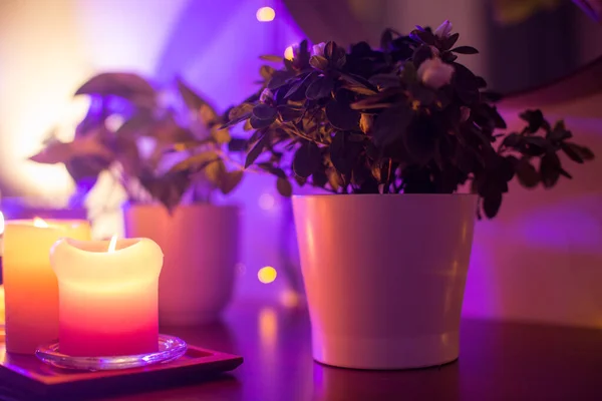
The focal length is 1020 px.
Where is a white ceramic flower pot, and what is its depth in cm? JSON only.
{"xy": [385, 277], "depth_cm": 76.1}
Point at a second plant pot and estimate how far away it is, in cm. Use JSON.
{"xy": [191, 258], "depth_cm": 100.7}
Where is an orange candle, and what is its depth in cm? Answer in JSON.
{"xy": [107, 296], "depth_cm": 74.4}
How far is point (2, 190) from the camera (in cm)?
115.5
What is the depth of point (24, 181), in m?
1.174
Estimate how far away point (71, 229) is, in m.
0.853
